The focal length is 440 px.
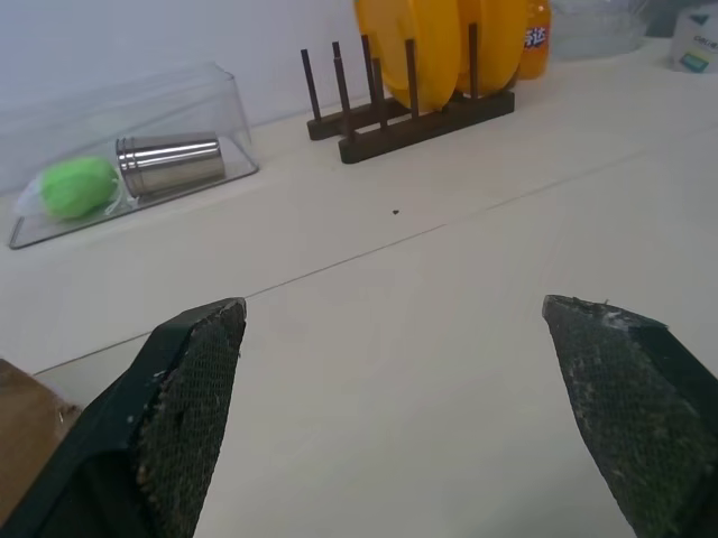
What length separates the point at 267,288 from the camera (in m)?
0.28

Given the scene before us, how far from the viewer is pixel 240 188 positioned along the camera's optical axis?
0.42 m

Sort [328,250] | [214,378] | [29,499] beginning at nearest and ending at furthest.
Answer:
[29,499] < [214,378] < [328,250]

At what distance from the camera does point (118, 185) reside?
16.05 inches

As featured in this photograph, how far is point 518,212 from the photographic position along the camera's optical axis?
30.4cm

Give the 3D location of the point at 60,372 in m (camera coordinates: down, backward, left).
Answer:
(0.057, -0.245, 0.167)

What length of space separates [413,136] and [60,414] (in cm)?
36.5

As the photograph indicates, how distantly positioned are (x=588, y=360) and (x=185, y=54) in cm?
57.7

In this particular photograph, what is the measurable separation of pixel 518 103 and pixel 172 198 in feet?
1.28

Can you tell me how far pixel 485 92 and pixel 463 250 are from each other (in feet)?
0.91

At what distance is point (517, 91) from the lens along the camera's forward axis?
54.0 cm

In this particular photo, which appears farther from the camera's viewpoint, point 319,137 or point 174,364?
point 319,137

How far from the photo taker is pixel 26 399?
17.7 cm

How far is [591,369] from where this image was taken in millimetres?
82

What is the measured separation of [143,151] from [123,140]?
2.3 cm

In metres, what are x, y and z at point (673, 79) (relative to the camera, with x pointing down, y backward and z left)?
(-0.217, -0.495, -0.355)

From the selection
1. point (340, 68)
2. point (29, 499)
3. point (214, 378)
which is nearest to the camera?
point (29, 499)

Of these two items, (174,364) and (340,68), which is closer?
(174,364)

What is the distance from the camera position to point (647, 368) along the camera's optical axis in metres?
0.07

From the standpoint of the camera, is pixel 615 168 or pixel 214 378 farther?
pixel 615 168

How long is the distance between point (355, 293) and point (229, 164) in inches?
9.78

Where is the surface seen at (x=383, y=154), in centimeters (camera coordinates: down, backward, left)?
(-11.4, -43.5, -2.3)

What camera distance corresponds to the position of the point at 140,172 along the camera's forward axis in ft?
1.33
